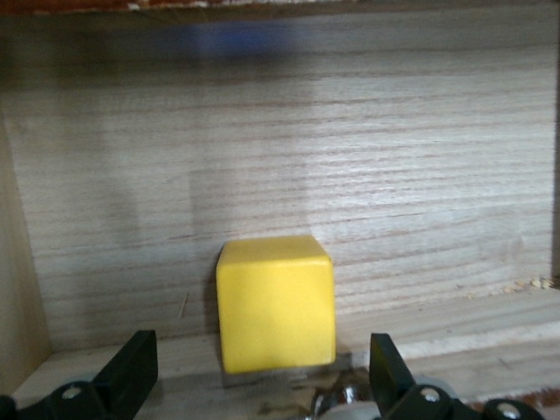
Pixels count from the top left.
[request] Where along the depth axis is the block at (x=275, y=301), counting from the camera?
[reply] 149 mm
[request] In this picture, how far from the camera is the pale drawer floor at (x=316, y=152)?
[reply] 190 mm
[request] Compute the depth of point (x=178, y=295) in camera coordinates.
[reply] 193 mm
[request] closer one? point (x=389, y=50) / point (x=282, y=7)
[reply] point (x=282, y=7)
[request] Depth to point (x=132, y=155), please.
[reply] 182 mm
